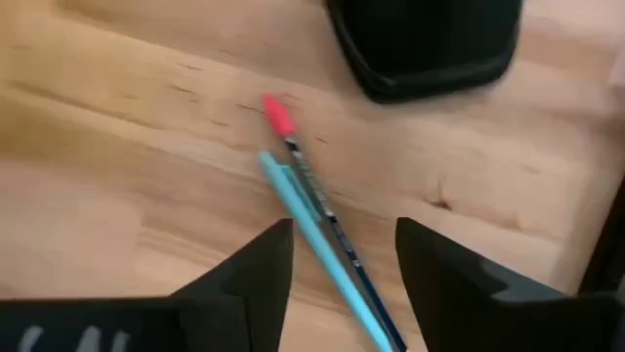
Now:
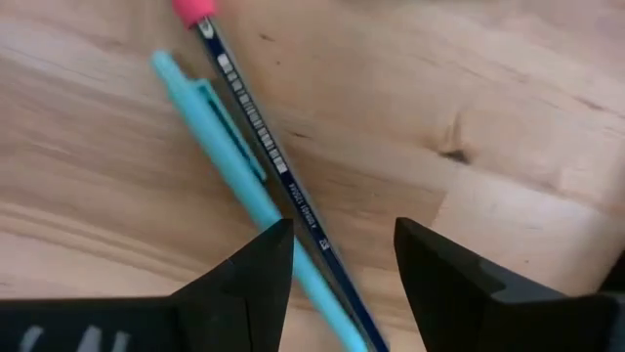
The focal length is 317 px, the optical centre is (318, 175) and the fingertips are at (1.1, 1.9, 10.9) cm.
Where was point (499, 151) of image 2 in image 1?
[471, 201]
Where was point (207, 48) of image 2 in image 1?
[287, 148]
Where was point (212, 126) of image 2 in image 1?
[288, 189]
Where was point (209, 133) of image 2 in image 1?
[286, 193]
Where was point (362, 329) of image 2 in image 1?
[387, 331]
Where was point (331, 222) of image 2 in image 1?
[362, 249]
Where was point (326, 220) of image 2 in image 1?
[358, 247]
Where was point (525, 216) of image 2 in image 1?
[498, 247]
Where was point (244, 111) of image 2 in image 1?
[307, 181]
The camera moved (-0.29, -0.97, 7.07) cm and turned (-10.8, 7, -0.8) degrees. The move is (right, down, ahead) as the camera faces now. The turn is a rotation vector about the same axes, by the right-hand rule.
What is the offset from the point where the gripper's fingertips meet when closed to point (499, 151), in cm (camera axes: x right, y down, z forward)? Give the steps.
In image 1: (471, 201)
Lens distortion: small
With the camera's turn undone = (471, 201) rotated by (10.8, -7, 0.8) degrees = (426, 143)
Parallax in x = 426 - 499 = -73 px
Pixels from centre = 426 - 318 = 108 px
Depth = (focal length × move right - pixels from centre × move ahead) / parallax = (317 × (-0.29) - 108 × 7.07) / (-73) = (-91.93 - 763.56) / (-73) = -855.49 / (-73) = 11.7 cm
Right of the camera = (x - centre x) × depth / focal length = (499 - 318) × 11.7 / 317 = 6.7 cm
Down from the camera = (y - centre y) × depth / focal length = (151 - 175) × 11.7 / 317 = -0.9 cm
Offset = (right, down, depth) - fingertips = (6.7, -0.9, 11.7) - (1.1, 1.9, 10.9) = (5.6, -2.8, 0.8) cm
Is that point where the fingertips would close? no
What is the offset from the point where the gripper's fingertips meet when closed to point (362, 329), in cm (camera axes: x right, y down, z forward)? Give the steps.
In image 1: (387, 331)
Lens distortion: small
With the camera's turn undone = (387, 331) rotated by (10.8, -7, 0.8) degrees = (342, 261)
Parallax in y = 261 - 329 = -68 px
Pixels from centre = 261 - 175 = 86 px
Depth = (focal length × move down - pixels from centre × move ahead) / parallax = (317 × (-0.97) - 86 × 7.07) / (-68) = (-307.49 - 608.02) / (-68) = -915.51 / (-68) = 13.5 cm
Right of the camera = (x - centre x) × depth / focal length = (362 - 318) × 13.5 / 317 = 1.9 cm
Down from the camera = (y - centre y) × depth / focal length = (329 - 175) × 13.5 / 317 = 6.6 cm
Offset = (right, down, depth) - fingertips = (1.9, 6.6, 13.5) - (1.1, 1.9, 10.9) = (0.8, 4.7, 2.6) cm
Is that point where the fingertips would close? no
